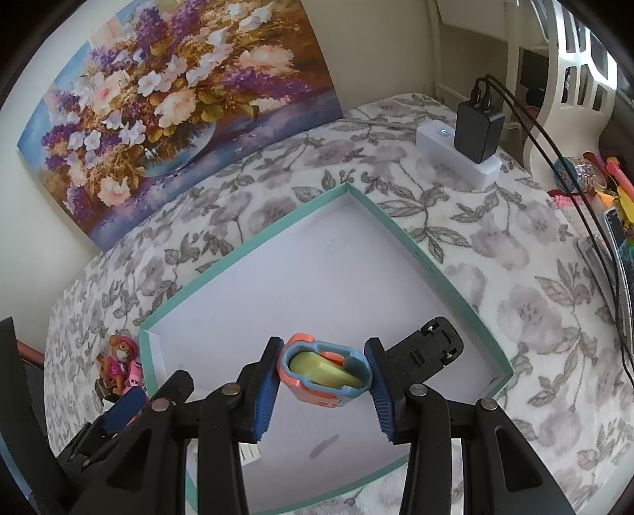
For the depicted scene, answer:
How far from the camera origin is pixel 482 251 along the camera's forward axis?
201 millimetres

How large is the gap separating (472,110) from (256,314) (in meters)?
0.304

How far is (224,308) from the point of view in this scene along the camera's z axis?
9.51 inches

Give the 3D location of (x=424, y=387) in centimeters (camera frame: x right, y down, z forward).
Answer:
(3.7, 3.9, 7.6)

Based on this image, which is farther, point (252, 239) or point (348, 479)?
point (252, 239)

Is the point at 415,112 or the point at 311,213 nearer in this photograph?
the point at 311,213

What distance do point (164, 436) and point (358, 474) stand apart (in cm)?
16.3

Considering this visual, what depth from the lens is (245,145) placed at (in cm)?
35.6

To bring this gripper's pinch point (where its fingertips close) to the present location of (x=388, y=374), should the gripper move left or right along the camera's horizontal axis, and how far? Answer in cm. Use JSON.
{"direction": "right", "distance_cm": 2.4}

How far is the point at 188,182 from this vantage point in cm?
37.2

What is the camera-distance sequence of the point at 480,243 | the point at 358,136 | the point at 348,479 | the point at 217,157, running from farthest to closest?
the point at 217,157 > the point at 358,136 > the point at 480,243 > the point at 348,479

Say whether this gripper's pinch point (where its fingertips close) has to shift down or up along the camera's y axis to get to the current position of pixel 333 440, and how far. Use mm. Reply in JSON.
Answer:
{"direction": "down", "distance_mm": 92}

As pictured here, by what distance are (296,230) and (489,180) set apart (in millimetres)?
237

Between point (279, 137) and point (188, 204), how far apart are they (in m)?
0.193

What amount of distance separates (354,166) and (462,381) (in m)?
0.270

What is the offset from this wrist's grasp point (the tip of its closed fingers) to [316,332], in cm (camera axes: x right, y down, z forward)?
(-0.6, 1.0, 7.8)

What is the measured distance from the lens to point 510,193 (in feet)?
0.715

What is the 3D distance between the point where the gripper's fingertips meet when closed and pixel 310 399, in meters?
0.035

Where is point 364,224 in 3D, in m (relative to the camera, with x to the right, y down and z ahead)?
(0.044, -0.056, 0.242)

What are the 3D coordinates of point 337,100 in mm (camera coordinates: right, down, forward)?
(27, -299, 328)

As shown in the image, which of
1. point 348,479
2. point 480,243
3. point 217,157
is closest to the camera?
point 348,479

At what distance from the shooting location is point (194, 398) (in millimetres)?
205

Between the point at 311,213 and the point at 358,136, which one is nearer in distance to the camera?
the point at 311,213

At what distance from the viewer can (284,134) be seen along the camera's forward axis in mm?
358

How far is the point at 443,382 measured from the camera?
0.162 metres

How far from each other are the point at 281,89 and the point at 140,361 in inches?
17.69

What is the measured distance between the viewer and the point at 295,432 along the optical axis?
0.172 m
